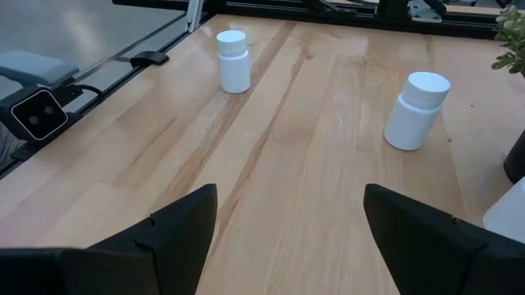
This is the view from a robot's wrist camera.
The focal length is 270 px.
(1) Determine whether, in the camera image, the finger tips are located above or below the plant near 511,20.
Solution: Below.
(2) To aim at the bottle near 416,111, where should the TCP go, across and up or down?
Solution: Right: 12.8 centimeters and up: 0.3 centimeters.
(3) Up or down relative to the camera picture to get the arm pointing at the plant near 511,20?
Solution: Up.
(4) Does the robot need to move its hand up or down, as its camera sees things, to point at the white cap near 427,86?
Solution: Up.
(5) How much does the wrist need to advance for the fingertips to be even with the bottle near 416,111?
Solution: 14.4 centimeters.
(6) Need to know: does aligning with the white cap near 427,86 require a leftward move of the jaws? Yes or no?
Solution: No.
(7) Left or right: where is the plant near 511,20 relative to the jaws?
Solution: Right.
